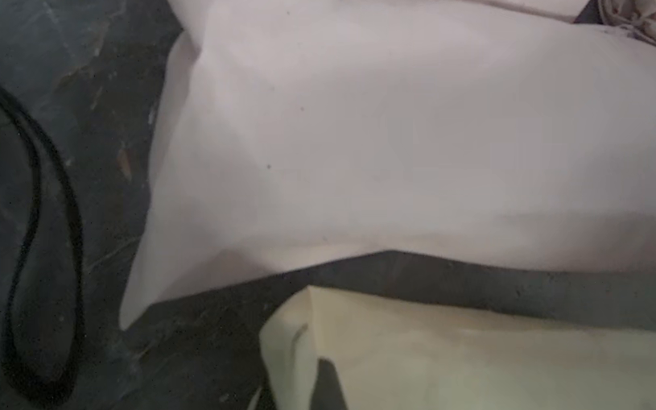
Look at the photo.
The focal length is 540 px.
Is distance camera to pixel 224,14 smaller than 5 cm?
No
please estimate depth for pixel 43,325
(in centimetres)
Roughly 11.7 cm from the viewpoint.
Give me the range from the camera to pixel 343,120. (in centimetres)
Maybe 10.6 cm.
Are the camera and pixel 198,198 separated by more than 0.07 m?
Yes
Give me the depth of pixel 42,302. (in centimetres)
11.6 cm.
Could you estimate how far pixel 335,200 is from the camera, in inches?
Looks like 4.1 in.
